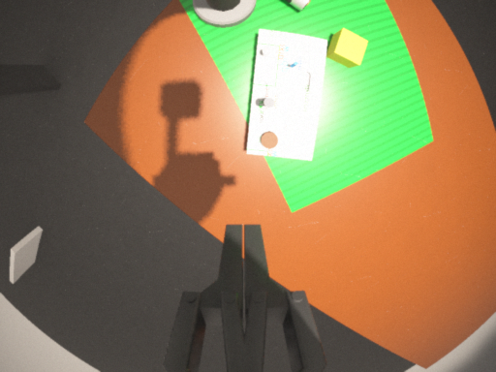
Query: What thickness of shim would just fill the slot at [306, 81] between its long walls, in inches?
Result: 0.4 inches
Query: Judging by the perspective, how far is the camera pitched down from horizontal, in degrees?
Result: 69 degrees
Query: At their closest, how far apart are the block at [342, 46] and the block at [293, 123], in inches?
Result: 0.3 inches
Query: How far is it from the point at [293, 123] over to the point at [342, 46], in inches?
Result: 5.1 inches
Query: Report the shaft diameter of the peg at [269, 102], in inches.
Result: 0.5 inches
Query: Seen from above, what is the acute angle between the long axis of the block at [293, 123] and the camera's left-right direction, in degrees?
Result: 85 degrees
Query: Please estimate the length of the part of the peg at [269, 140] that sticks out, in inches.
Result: 0.4 inches
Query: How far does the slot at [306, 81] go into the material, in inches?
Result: 0.3 inches
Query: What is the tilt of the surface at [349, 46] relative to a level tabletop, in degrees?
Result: 0 degrees
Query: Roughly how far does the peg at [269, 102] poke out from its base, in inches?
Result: 1.9 inches
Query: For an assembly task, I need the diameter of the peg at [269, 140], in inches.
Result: 0.9 inches
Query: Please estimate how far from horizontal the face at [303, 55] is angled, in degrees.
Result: 0 degrees
